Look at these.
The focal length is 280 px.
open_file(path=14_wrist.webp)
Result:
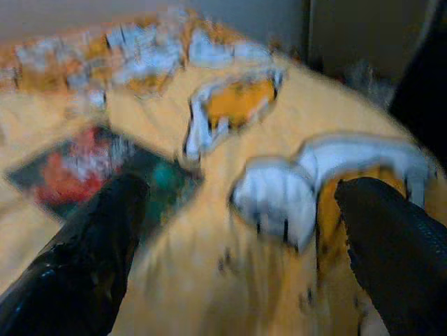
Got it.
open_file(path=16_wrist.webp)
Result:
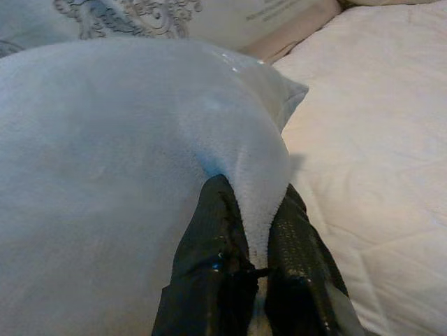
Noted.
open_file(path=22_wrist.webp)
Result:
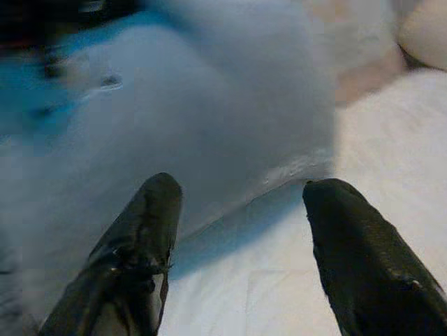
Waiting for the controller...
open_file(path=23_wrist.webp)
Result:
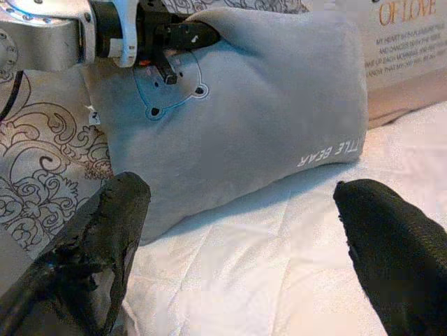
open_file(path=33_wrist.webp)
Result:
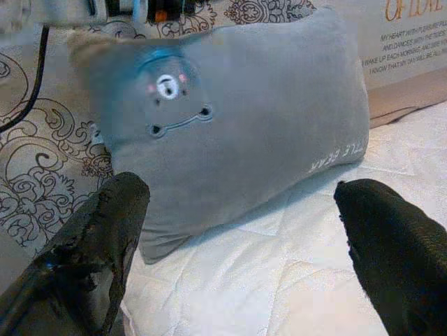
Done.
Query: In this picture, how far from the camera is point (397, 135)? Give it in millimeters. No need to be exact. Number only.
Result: 530
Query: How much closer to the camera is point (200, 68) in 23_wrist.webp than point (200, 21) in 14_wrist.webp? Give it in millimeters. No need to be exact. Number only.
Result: 570
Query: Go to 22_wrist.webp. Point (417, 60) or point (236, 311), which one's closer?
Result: point (236, 311)
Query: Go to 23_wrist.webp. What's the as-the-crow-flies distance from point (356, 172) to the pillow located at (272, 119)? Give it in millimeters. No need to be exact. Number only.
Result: 200
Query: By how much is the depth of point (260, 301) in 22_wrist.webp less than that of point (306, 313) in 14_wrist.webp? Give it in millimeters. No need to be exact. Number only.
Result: 47
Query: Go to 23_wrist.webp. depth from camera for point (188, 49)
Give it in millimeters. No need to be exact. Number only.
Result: 306
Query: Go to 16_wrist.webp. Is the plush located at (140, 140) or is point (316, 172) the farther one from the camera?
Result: point (316, 172)
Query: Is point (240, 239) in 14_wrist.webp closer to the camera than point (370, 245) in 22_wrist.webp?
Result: No.
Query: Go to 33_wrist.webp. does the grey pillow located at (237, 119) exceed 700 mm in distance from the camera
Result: No.
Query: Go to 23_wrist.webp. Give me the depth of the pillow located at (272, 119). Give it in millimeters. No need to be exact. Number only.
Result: 335
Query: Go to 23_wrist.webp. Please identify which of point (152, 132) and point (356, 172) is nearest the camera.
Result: point (152, 132)
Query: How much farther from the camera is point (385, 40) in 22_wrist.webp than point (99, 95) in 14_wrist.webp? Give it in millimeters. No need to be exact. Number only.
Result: 310
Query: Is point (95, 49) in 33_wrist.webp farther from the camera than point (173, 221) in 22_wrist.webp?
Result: Yes.
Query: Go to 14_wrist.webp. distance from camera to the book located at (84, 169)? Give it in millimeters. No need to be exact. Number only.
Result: 338
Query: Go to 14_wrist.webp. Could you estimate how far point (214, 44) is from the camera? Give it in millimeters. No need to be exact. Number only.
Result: 683
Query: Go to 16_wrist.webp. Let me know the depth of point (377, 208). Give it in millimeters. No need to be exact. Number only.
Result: 329
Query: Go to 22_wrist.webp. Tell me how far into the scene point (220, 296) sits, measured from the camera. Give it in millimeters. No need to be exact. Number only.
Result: 276
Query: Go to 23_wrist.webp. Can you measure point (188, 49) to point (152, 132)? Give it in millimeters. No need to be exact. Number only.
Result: 98
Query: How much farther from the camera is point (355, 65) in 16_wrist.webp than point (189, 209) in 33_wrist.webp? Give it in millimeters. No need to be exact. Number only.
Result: 339
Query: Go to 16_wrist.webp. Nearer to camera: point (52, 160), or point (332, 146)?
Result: point (52, 160)
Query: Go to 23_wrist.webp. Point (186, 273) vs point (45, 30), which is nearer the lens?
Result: point (45, 30)
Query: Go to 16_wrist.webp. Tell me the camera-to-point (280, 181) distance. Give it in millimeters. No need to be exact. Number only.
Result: 82
